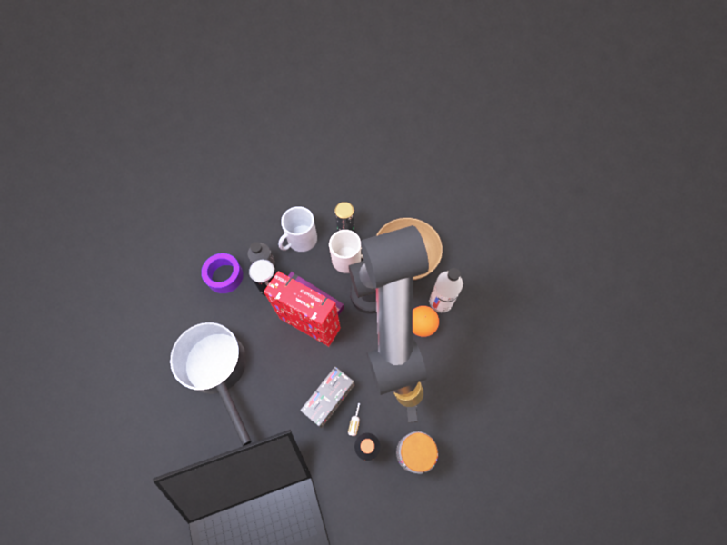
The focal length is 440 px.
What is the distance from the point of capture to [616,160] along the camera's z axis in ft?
4.804

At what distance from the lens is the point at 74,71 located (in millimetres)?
1634

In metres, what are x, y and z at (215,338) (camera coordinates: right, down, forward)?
(-0.411, 0.183, 1.231)

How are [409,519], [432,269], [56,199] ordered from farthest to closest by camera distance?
[56,199], [432,269], [409,519]

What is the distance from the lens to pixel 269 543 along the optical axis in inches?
40.55

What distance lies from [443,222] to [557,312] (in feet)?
1.383

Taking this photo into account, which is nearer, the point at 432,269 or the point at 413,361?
the point at 413,361

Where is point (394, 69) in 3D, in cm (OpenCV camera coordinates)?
(11.6, -74.8, 162.9)

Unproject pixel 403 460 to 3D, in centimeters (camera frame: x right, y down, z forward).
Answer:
(8.9, 42.3, 99.7)

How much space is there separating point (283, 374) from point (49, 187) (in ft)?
3.287

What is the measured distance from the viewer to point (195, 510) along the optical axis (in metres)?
1.027

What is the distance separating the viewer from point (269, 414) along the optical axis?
115.4cm

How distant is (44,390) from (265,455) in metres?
0.665

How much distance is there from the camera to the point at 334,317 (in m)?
1.114

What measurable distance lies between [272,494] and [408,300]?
2.100 feet

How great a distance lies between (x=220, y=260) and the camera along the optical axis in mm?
1289

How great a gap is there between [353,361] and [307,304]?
25.8 cm

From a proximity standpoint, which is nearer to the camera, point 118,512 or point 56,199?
point 118,512

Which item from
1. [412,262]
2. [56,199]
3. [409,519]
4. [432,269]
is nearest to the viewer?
[412,262]

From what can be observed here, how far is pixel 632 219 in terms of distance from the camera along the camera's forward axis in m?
1.377

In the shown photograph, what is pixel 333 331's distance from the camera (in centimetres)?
117.8

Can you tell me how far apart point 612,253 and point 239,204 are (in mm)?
1158

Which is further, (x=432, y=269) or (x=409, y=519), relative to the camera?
(x=432, y=269)
